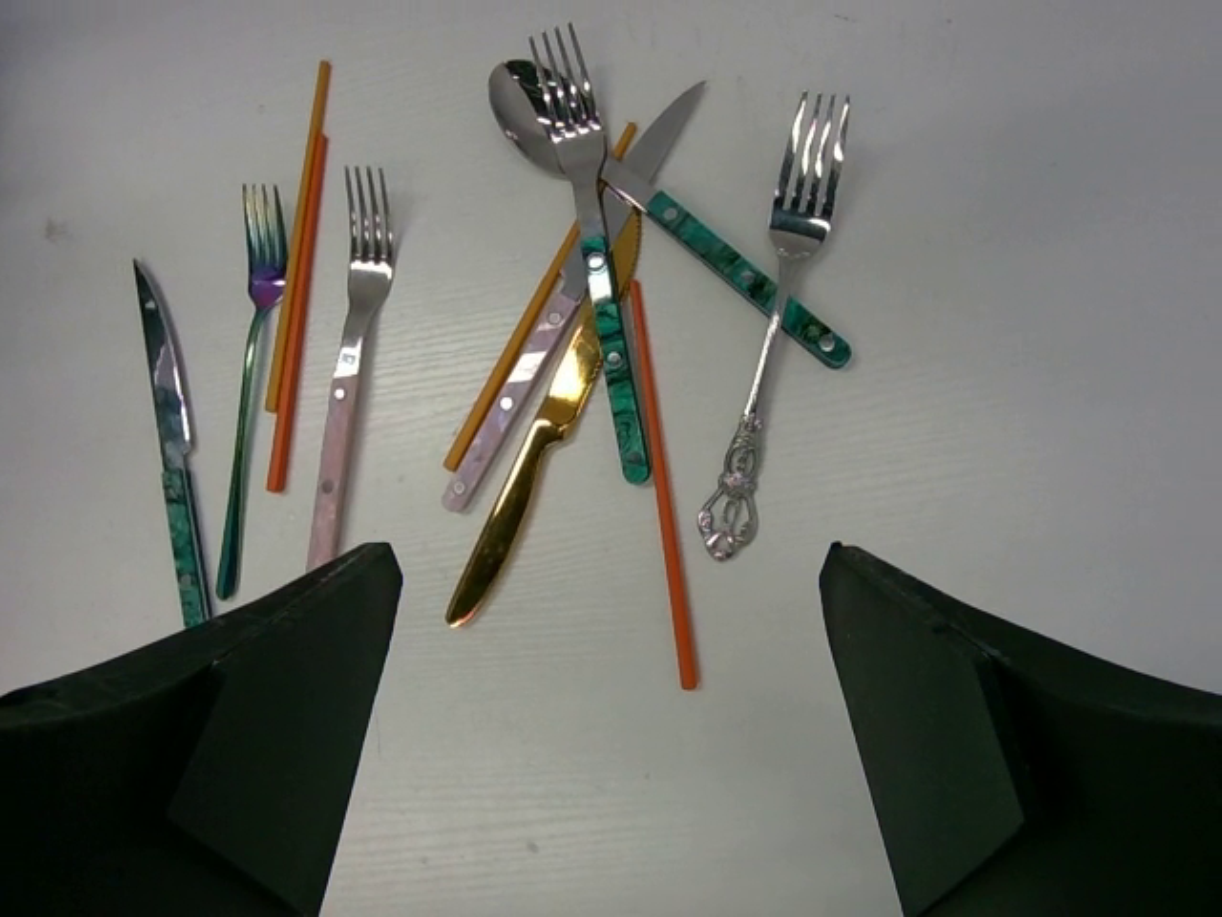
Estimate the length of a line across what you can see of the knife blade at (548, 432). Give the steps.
Physical size: about 15.0 cm
Opposite edges: (463, 623), (595, 330)
Apparent size = sqrt((595 - 463)^2 + (623 - 330)^2) = 321 px
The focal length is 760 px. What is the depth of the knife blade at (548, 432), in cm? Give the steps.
Depth = focal length * physical size / apparent size = 760 * 15.0 / 321 = 35.5 cm
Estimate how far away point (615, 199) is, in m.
0.354
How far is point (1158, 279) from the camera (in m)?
0.307
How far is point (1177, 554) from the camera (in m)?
0.297
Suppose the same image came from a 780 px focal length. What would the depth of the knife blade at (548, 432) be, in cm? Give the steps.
Depth = focal length * physical size / apparent size = 780 * 15.0 / 321 = 36.4 cm
